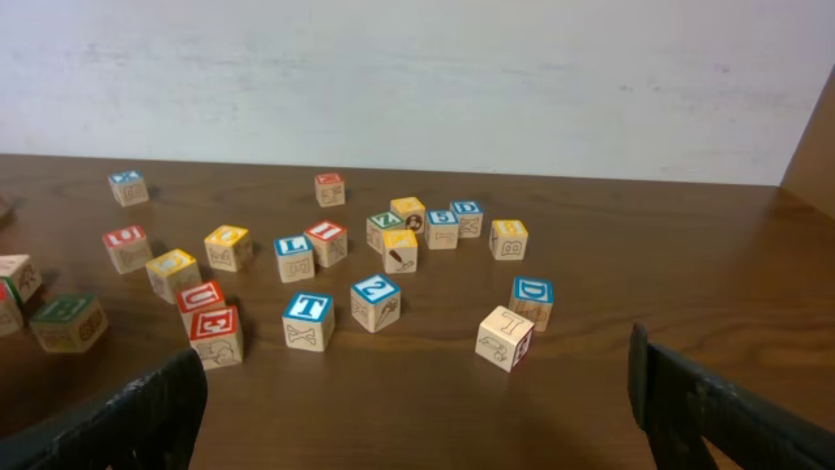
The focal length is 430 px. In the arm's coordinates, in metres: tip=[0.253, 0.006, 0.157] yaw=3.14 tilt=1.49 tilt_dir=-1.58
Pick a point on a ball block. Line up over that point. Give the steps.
Ball block: at (308, 320)
Spot straight below the gripper: below the image
Error right in the image ≈ -0.073 m
Error up in the image ≈ 0.168 m
Image right, in the arm's axes = (cos(yaw), sin(yaw)) = (cos(3.14), sin(3.14)) = (-1.000, 0.002)
Image up, in the arm's axes = (-sin(yaw), cos(yaw)) = (-0.002, -1.000)
Move = error right × image right + error up × image up = -0.073 × (-1.000, 0.002) + 0.168 × (-0.002, -1.000) = (0.073, -0.168) m
New position = tip + move = (0.253, 0.006) + (0.073, -0.168) = (0.326, -0.162) m
Distance to move = √(0.073² + (-0.168)²) = 0.183 m
Lined up to begin with (within 0.02 m)? 0.183 ≥ 0.02, so no
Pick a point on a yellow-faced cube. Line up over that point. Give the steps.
Yellow-faced cube: at (227, 242)
Spot straight below the gripper: below the image
Error right in the image ≈ -0.168 m
Error up in the image ≈ 0.266 m
Image right, in the arm's axes = (cos(yaw), sin(yaw)) = (cos(3.14), sin(3.14)) = (-1.000, 0.002)
Image up, in the arm's axes = (-sin(yaw), cos(yaw)) = (-0.002, -1.000)
Move = error right × image right + error up × image up = -0.168 × (-1.000, 0.002) + 0.266 × (-0.002, -1.000) = (0.167, -0.266) m
New position = tip + move = (0.253, 0.006) + (0.167, -0.266) = (0.420, -0.260) m
Distance to move = √(0.167² + (-0.266)²) = 0.314 m
Lined up to begin with (within 0.02 m)? 0.314 ≥ 0.02, so no
